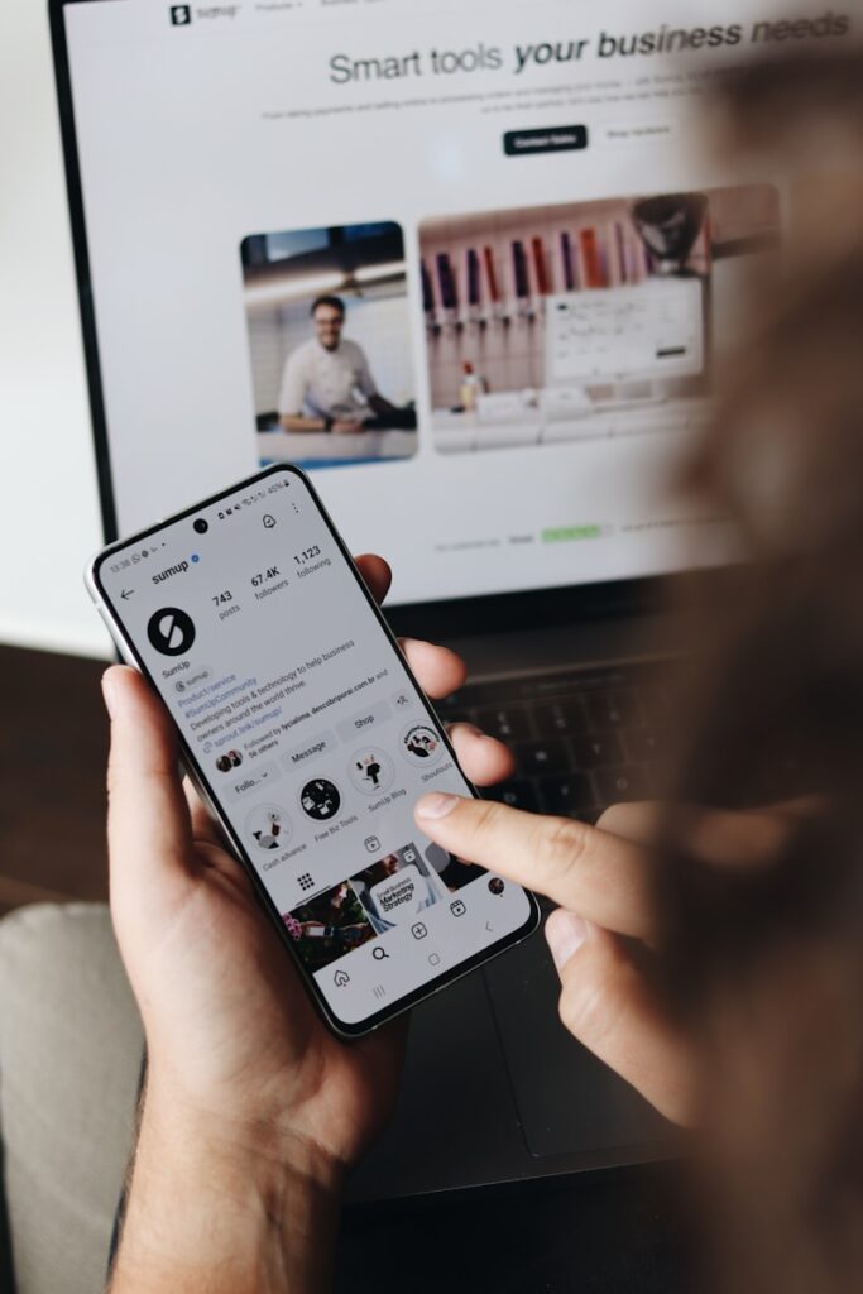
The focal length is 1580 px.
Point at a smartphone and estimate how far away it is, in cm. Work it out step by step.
Location: (308, 742)
Edge pixels: (187, 508), (432, 990)
Size in pixels = sqrt((432 - 187)**2 + (990 - 508)**2) = 541 px
Physical size ~ 15.0 cm
Depth = focal length * physical size / size in pixels = 1580 * 15.0 / 541 = 43.8 cm
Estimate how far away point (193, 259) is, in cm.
51.3
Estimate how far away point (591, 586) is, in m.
0.557
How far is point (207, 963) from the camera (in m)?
0.427
